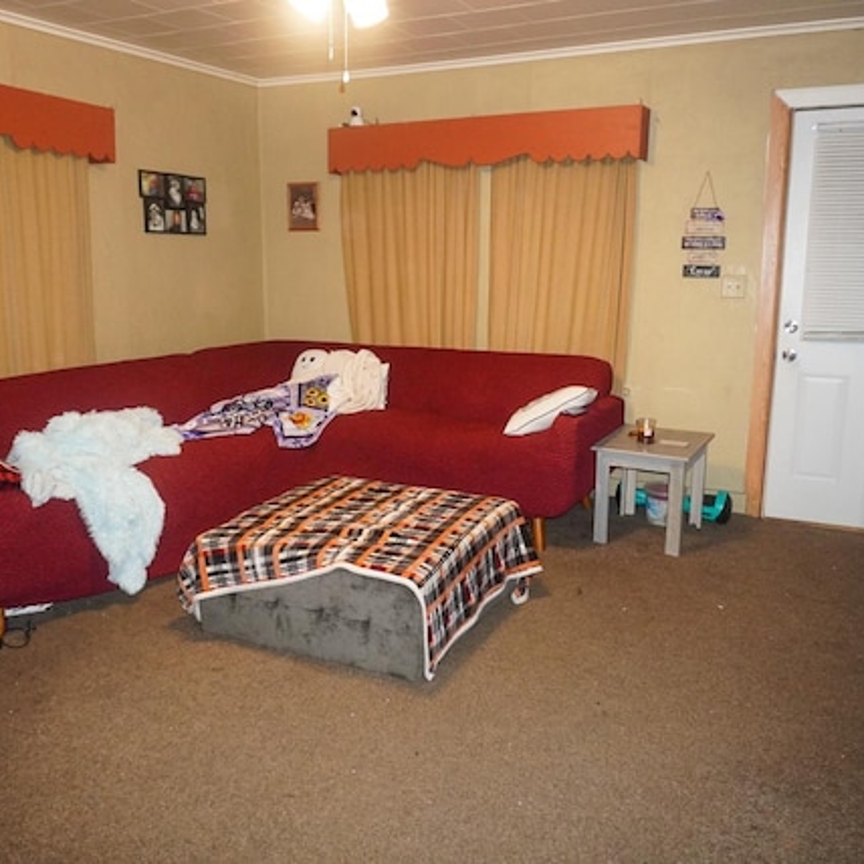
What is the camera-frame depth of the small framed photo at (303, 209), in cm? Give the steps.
Edges: (303, 182), (303, 231)
Physical size across the line of sight ≈ 31.2 cm
Size in the image = 231 − 182 = 49 px
Focal length ≈ 830 px
Distance = focal length × physical size ÷ size in the image = 830 × 31.2 ÷ 49 = 528.5 cm
